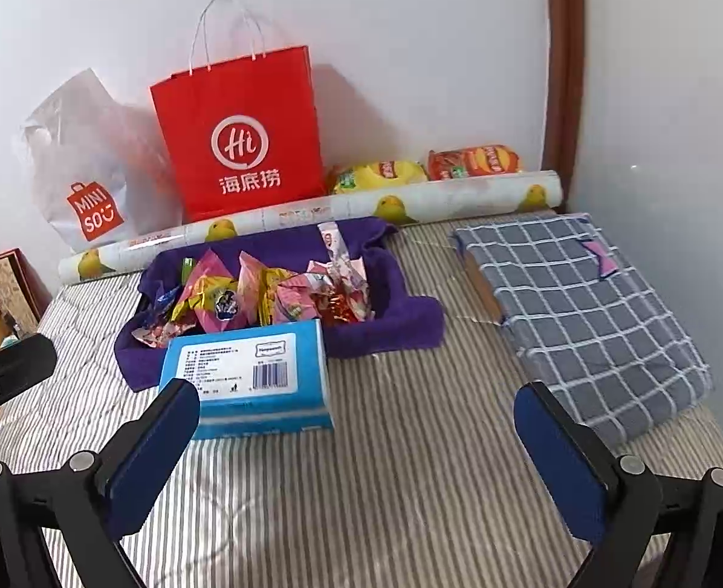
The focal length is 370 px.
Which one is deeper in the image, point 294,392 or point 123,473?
point 294,392

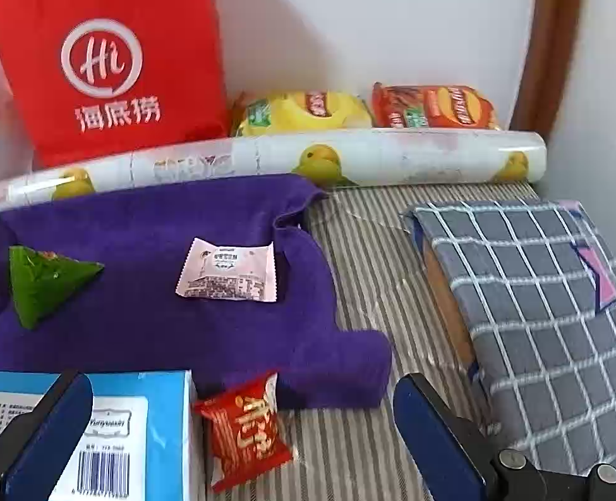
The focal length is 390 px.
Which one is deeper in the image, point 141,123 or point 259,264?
point 141,123

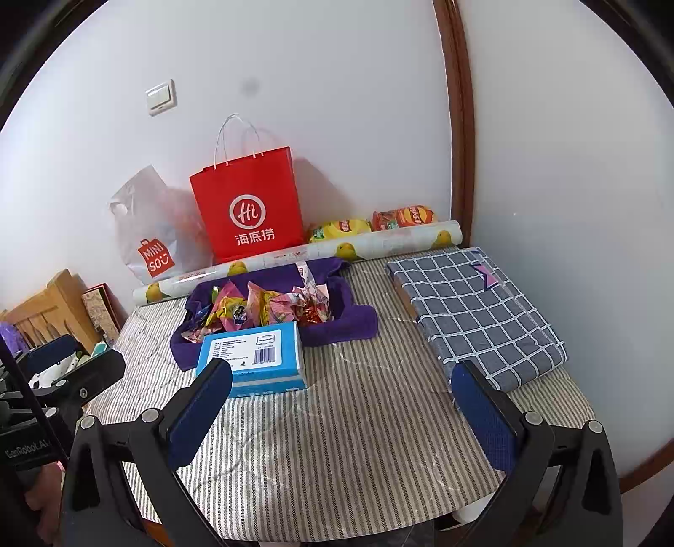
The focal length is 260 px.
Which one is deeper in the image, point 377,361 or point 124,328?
point 124,328

